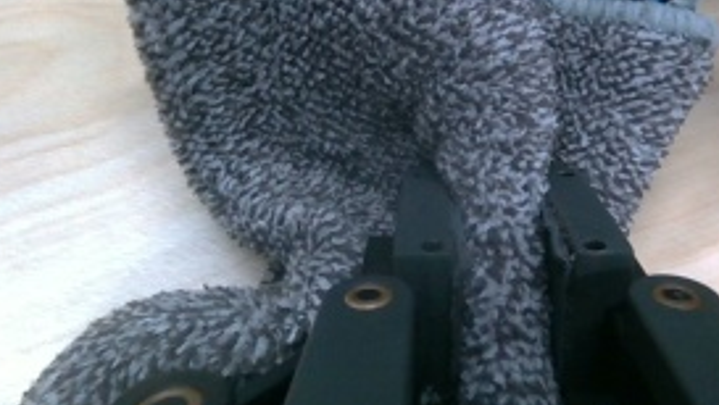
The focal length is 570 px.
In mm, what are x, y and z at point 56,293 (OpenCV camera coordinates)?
(-57, 17, 118)

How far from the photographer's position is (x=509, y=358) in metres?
0.075

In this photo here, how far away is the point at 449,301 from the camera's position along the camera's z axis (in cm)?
7.4

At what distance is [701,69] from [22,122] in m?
0.134

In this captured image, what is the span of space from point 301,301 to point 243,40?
0.135ft

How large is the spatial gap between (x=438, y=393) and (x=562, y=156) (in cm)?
4.5

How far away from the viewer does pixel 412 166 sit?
3.81 inches

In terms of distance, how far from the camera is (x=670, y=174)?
0.137 m

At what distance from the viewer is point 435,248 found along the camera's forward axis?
3.01 inches

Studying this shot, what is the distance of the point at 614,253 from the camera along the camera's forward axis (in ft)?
0.230

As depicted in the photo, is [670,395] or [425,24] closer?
[670,395]

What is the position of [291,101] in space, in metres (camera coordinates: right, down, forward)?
(-0.011, -0.017, 0.095)

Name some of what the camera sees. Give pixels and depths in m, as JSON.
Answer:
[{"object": "grey terry cloth", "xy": [401, 93], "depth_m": 0.092}]

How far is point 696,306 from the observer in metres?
0.064

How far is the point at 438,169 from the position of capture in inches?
3.60

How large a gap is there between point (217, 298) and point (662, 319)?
0.207ft

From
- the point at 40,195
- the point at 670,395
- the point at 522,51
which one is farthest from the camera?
the point at 40,195

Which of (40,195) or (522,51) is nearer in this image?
(522,51)
